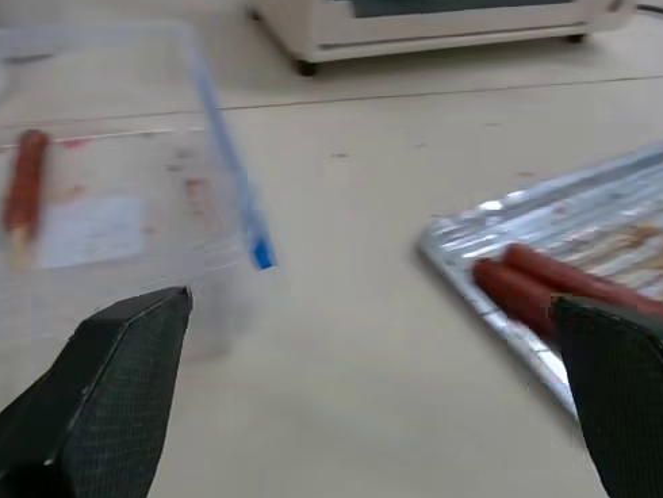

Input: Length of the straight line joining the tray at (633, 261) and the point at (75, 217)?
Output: About 28.8 centimeters.
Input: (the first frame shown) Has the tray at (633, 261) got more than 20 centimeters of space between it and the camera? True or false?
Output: True.
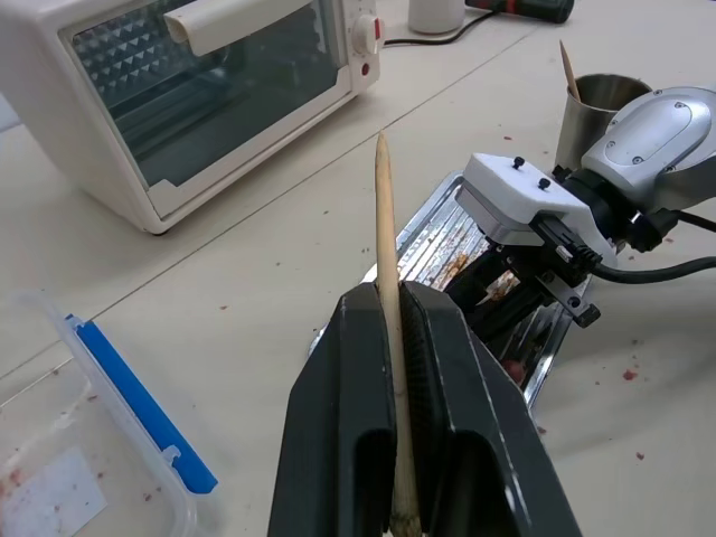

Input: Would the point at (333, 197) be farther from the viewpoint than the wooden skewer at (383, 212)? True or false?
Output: True.
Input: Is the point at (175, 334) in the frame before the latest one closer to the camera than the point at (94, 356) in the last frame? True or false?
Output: True.
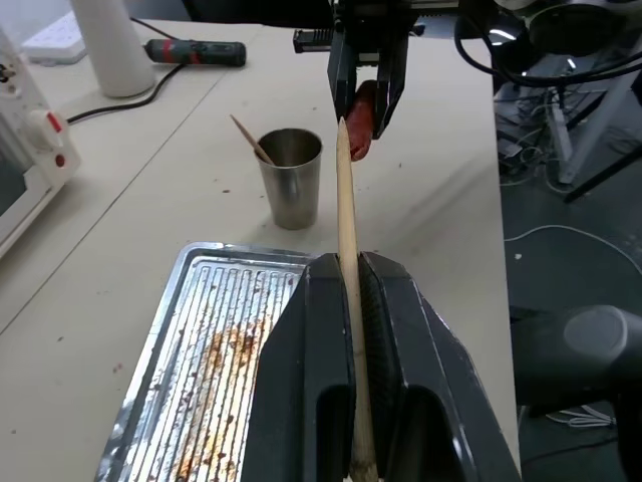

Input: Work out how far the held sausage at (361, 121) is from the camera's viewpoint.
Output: About 21.6 centimeters.
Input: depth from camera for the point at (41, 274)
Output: About 35.8 centimeters.
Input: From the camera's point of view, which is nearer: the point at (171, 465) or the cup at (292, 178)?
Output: The point at (171, 465).
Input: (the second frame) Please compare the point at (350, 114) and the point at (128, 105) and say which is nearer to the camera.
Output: The point at (128, 105).
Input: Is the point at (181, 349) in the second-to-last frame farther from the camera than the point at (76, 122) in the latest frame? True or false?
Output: False.
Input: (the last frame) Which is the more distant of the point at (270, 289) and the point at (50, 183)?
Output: The point at (50, 183).
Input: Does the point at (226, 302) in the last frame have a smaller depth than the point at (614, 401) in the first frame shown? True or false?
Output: False.
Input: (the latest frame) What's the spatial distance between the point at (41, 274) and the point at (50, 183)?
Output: About 9.8 centimeters.
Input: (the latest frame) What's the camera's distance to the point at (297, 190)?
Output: About 34.9 centimeters.
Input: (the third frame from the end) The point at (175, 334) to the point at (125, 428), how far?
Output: About 2.5 centimeters.
